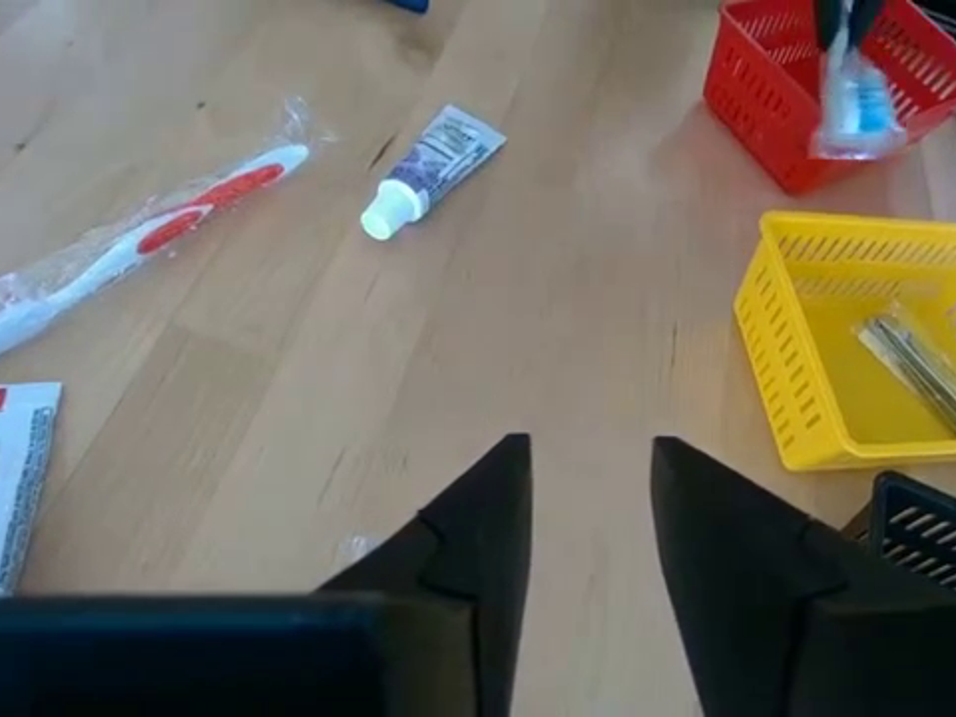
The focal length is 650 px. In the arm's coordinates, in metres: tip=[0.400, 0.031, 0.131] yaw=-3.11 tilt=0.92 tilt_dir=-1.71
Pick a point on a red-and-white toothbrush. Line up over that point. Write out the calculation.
Red-and-white toothbrush: at (112, 253)
Spot straight below the gripper: (479, 612)
Error right in the image ≈ -0.154 m
Error up in the image ≈ 0.126 m
Image right, in the arm's axes = (cos(yaw), sin(yaw)) = (cos(-3.11), sin(-3.11)) = (-1.000, -0.032)
Image up, in the arm's axes = (-sin(yaw), cos(yaw)) = (0.032, -1.000)
Move = error right · image right + error up · image up = -0.154 · (-1.000, -0.032) + 0.126 · (0.032, -1.000) = (0.158, -0.121) m
Goal = tip + move = (0.400, 0.031) + (0.158, -0.121) = (0.558, -0.090) m
Length of the move = √(0.158² + (-0.121)²) = 0.199 m
Lined up to begin with (within 0.02 m)? 0.199 ≥ 0.02, so no
